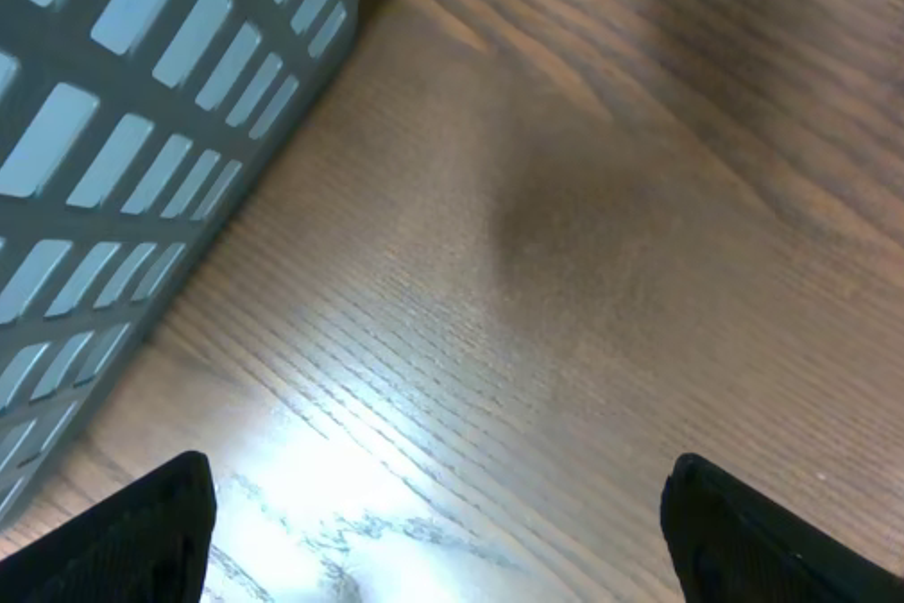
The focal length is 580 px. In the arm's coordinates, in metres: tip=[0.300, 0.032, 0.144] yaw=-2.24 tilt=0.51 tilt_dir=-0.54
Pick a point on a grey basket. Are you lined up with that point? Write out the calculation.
Grey basket: at (90, 86)
Where the gripper would land: (454, 377)
Error right in the picture ≈ -0.071 m
Error up in the picture ≈ 0.074 m
Picture right, in the arm's axes = (cos(yaw), sin(yaw)) = (cos(-2.24), sin(-2.24)) = (-0.620, -0.784)
Picture up, in the arm's axes = (-sin(yaw), cos(yaw)) = (0.784, -0.620)
Move = error right × picture right + error up × picture up = -0.071 × (-0.620, -0.784) + 0.074 × (0.784, -0.620) = (0.102, 0.010) m
Goal = tip + move = (0.300, 0.032) + (0.102, 0.010) = (0.402, 0.042) m
Distance to move = √(0.102² + 0.010²) = 0.102 m
Lined up (within 0.02 m)? 0.102 ≥ 0.02, so no
